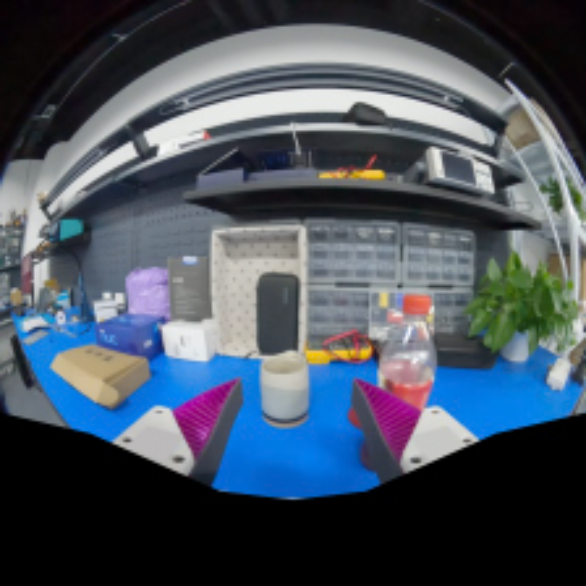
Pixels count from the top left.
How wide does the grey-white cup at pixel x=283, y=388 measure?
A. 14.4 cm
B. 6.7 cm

B

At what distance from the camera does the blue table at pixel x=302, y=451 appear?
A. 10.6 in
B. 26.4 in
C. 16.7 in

A

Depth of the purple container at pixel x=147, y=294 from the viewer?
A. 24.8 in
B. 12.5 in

A

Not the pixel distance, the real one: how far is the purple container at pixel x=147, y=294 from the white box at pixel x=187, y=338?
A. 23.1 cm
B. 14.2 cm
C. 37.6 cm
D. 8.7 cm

A

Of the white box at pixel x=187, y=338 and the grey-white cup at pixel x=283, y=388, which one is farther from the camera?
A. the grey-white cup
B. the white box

B

